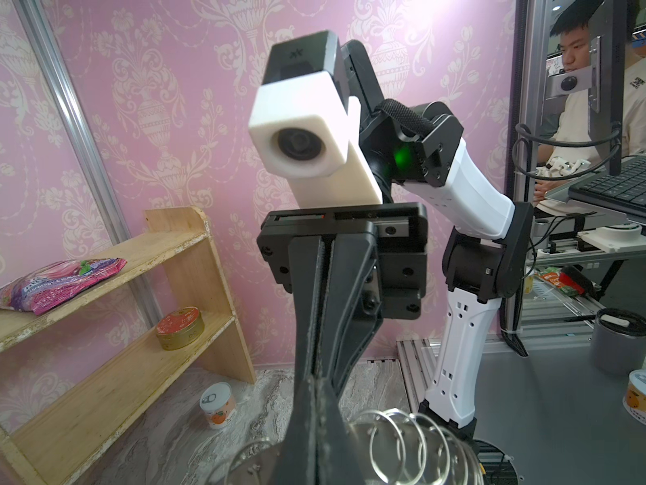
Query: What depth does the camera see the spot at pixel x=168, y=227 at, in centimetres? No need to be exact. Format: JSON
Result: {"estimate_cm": 64}
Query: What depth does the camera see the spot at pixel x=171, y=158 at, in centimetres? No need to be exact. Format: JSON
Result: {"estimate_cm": 67}
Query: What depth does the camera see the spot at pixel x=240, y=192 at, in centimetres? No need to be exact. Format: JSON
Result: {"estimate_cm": 69}
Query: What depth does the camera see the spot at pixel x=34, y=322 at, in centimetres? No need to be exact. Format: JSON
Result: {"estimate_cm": 35}
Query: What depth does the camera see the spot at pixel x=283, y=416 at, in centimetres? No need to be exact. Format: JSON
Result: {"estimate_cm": 66}
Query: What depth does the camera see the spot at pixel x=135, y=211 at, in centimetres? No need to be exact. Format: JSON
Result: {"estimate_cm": 73}
